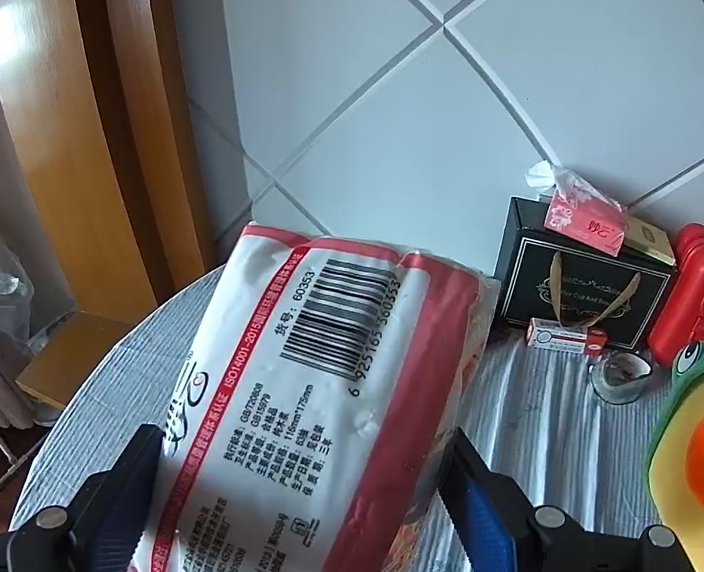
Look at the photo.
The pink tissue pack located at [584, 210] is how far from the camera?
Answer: 20.7 in.
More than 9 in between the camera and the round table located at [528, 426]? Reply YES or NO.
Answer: YES.
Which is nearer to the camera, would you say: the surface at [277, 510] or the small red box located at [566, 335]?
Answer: The surface at [277, 510].
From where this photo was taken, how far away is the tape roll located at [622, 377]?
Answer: 21.7 in.
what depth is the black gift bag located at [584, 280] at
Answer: 23.2 in.
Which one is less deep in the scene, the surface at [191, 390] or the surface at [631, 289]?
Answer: The surface at [191, 390].
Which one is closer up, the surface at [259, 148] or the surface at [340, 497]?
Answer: The surface at [340, 497].
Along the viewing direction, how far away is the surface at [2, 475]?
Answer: 41.5 in.
